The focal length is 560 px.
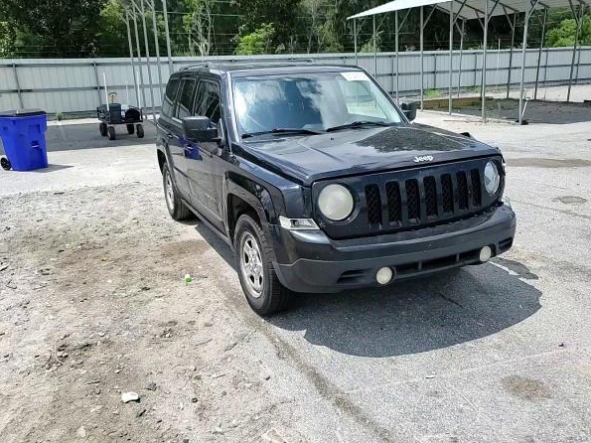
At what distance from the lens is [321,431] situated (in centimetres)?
300

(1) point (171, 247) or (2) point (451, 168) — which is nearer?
(2) point (451, 168)

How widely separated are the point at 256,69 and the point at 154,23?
12422mm

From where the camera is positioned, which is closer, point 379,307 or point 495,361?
point 495,361

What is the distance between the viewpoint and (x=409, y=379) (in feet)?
11.3

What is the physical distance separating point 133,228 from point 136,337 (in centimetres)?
310

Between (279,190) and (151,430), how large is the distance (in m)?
1.66

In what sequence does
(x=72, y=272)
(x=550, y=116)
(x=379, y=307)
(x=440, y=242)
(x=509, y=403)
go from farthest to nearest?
(x=550, y=116)
(x=72, y=272)
(x=379, y=307)
(x=440, y=242)
(x=509, y=403)

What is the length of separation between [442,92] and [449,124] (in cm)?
1258

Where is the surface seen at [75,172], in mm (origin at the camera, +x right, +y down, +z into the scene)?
(-4406, -988, 11220)

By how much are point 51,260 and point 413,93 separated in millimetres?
25162

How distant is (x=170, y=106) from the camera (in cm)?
684

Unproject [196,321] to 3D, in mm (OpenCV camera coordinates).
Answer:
(-789, 793, 4431)

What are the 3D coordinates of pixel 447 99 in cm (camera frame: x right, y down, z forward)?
(703, -563, 2555)

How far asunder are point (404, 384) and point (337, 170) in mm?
1416

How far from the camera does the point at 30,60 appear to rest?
2164 cm

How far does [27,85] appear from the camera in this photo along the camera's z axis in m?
21.7

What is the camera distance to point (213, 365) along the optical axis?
12.3 ft

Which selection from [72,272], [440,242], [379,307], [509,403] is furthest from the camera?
[72,272]

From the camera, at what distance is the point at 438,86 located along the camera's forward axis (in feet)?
96.5

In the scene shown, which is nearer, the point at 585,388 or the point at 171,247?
the point at 585,388

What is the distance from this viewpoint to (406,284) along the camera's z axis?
15.8ft

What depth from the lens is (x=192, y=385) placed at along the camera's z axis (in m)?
3.52
